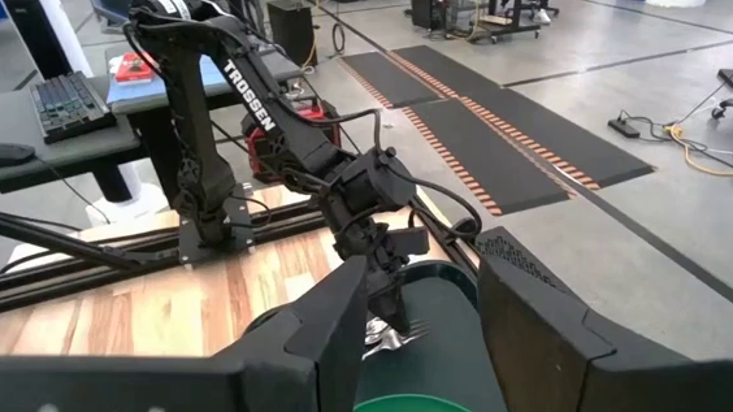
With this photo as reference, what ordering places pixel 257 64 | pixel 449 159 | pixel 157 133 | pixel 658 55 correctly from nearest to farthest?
pixel 257 64 → pixel 157 133 → pixel 449 159 → pixel 658 55

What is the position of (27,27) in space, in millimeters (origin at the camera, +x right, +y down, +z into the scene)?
(-1337, -705, 1709)

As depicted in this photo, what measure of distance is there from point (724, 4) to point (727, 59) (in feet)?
7.24

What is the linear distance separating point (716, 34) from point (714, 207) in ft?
12.59

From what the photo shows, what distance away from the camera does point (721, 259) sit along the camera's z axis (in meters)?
1.94

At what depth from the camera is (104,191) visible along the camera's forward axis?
2.17 m

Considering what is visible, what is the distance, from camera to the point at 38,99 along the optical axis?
4.476 feet

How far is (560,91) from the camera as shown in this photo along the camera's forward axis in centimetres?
367.2

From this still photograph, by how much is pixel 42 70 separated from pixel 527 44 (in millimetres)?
4645

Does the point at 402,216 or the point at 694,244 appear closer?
the point at 402,216

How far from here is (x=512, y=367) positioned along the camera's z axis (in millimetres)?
81

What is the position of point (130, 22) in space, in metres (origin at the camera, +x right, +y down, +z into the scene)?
(-0.275, -0.214, 0.500)

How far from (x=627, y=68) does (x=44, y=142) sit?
466.0cm

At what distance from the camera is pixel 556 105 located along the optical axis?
3.45 metres

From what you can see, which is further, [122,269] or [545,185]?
[545,185]

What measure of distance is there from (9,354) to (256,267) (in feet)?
1.25

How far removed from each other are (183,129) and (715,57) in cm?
533.9

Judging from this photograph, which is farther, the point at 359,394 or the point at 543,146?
the point at 543,146

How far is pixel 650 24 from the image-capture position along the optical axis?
5.11 m

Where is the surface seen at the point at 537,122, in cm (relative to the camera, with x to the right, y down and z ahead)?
(133.5, -64.8, 323.7)

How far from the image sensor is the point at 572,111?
3345 mm

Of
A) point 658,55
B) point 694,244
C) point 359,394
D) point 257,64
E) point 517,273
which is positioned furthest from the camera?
point 658,55

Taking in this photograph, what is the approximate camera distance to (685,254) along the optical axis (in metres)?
1.99
